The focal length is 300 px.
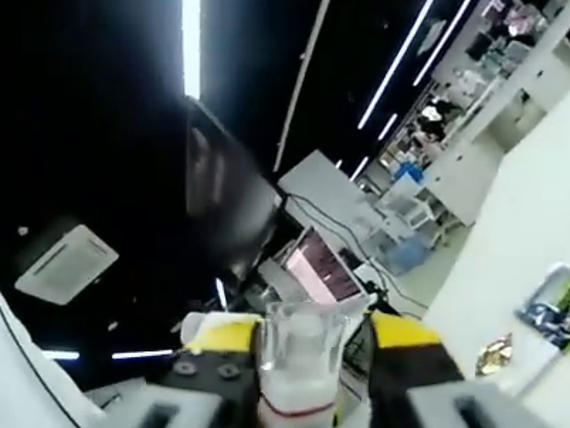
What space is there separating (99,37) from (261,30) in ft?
4.739

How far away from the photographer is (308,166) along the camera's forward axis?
525.1 cm

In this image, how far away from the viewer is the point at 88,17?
1182mm

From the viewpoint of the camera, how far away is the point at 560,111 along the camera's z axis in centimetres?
60.6

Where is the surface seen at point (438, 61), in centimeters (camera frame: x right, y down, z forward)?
(284.1, -282.4, 447.6)

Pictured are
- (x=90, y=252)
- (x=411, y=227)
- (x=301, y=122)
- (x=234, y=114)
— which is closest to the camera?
(x=90, y=252)

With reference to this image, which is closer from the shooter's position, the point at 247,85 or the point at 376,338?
the point at 376,338

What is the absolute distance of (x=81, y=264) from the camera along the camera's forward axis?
237.2cm

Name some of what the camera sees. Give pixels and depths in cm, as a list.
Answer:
- computer monitor [314,268]: 85.0 cm

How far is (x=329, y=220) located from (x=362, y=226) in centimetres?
65.0

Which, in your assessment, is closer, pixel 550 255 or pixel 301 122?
pixel 550 255

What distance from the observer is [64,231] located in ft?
6.795

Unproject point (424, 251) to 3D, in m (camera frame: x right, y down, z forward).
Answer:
(1.710, 0.494, 3.377)

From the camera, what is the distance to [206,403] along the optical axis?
0.059m

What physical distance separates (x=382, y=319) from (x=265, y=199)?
54.3cm

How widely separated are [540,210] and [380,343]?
0.625 m

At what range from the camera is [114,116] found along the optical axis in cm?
189.5

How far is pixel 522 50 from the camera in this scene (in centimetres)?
211.8
